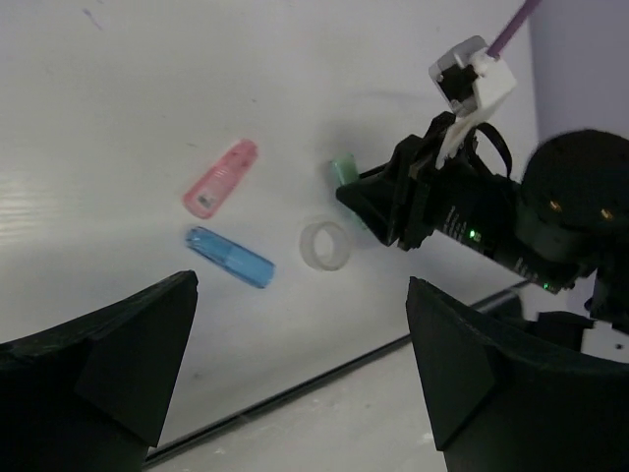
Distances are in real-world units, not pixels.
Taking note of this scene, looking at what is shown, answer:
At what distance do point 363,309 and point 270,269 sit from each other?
0.138m

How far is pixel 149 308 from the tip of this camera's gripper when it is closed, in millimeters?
57

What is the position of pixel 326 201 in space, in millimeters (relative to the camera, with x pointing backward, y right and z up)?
(-410, 13, 41)

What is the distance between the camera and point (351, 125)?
0.433 m

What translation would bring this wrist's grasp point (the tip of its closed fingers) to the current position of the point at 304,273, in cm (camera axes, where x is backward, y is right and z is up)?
(-24.2, -0.4, -1.8)

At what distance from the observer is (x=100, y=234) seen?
0.922 ft

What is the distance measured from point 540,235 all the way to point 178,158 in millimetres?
269

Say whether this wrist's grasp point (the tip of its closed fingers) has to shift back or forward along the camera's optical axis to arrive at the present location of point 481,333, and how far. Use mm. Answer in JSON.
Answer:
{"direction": "back", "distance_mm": 62}

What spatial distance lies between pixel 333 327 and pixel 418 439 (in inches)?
8.47

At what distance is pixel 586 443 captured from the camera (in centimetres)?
5.4

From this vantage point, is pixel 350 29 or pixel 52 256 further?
pixel 350 29

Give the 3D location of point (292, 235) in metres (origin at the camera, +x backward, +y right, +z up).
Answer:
(-0.384, -0.022, 0.004)

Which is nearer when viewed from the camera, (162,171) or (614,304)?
(614,304)

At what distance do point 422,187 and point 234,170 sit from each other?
0.160 meters

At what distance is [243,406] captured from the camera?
1.145 ft

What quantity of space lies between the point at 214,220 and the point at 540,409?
0.304 m

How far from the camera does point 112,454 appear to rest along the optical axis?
0.091m

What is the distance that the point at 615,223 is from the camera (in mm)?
196

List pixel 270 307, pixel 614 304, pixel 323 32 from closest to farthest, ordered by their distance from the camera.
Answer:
1. pixel 614 304
2. pixel 270 307
3. pixel 323 32

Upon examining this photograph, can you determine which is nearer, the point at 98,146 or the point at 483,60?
the point at 483,60

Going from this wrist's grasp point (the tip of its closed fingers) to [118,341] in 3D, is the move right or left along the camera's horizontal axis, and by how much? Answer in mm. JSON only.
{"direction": "left", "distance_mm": 41}

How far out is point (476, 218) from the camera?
0.276 metres

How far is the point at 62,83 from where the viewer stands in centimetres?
26.7

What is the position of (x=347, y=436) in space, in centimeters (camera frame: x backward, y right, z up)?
(-41.9, 3.6, -21.4)

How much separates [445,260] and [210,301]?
342 mm

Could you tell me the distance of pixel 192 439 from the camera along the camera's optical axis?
318 millimetres

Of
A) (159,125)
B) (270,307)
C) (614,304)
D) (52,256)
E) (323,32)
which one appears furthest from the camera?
(323,32)
